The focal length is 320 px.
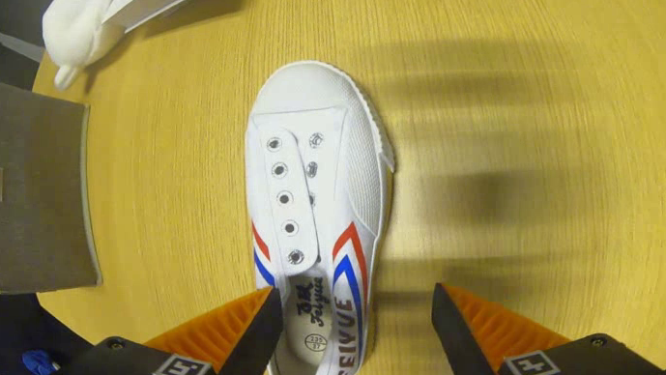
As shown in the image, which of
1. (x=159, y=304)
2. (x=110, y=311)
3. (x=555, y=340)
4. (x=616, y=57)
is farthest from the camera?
(x=110, y=311)

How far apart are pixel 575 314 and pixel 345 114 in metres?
0.23

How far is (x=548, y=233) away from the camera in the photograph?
0.18 m

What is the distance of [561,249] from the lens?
0.565ft

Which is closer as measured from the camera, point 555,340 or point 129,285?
point 555,340

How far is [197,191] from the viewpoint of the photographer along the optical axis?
0.26m

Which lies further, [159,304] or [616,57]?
[159,304]

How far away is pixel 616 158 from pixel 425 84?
15.8 centimetres

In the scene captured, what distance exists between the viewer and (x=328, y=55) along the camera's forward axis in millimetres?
231

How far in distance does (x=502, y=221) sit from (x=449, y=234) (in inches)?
1.44

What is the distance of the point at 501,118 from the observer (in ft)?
0.62

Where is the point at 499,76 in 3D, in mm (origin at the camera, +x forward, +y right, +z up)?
(190, 117, 89)

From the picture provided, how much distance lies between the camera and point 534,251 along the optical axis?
179 mm

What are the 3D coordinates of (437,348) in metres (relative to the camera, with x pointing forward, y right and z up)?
(0.195, 0.073, -0.137)

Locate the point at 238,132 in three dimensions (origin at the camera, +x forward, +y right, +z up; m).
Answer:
(0.253, -0.079, 0.051)

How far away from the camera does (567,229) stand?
0.562 feet

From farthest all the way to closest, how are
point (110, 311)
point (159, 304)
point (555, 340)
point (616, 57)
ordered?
point (110, 311) → point (159, 304) → point (616, 57) → point (555, 340)

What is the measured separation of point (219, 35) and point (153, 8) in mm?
85

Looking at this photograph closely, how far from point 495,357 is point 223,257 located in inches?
8.84

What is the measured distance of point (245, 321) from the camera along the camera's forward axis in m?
0.12

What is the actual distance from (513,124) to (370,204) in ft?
0.39

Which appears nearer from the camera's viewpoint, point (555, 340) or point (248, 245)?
point (555, 340)

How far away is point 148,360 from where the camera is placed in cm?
7.3
